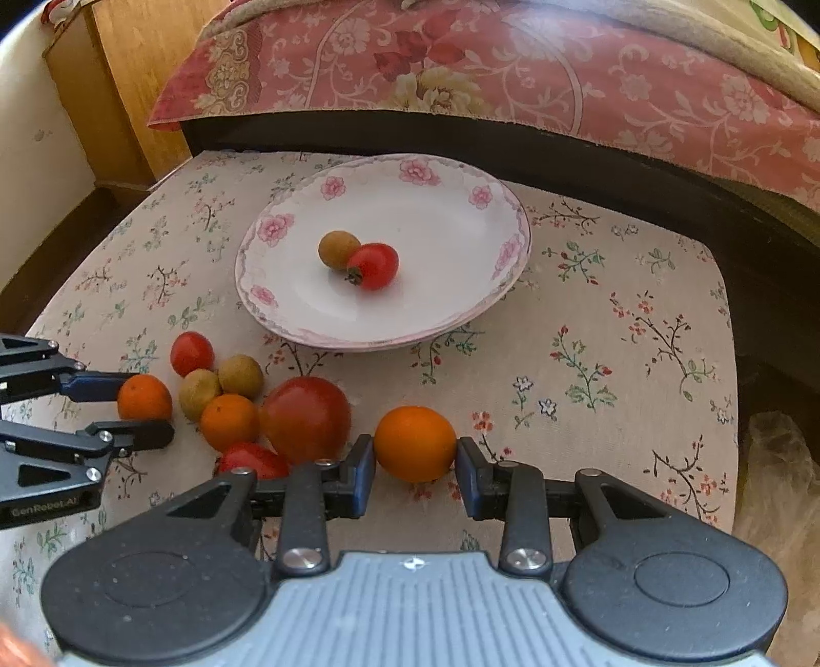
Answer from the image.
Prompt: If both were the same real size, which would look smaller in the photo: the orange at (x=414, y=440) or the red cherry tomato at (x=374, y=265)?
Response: The red cherry tomato

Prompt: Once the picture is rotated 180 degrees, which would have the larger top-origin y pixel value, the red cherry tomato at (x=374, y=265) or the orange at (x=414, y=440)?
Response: The red cherry tomato

